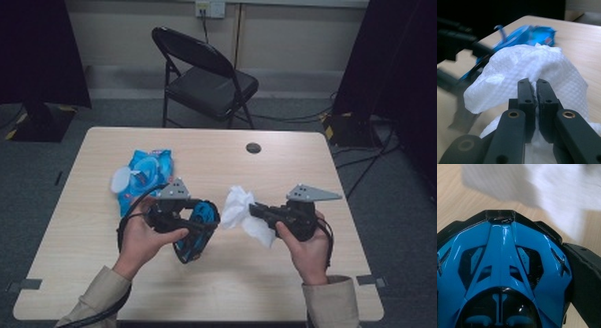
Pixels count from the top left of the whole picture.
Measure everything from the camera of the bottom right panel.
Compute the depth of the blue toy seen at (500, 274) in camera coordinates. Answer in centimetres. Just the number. 7.5
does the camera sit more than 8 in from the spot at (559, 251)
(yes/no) No.
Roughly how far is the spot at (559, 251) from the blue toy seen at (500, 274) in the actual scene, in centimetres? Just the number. 2.7
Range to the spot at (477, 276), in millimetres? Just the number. 73
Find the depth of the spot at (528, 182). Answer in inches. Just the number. 4.6
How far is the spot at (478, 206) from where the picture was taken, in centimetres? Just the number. 32.5
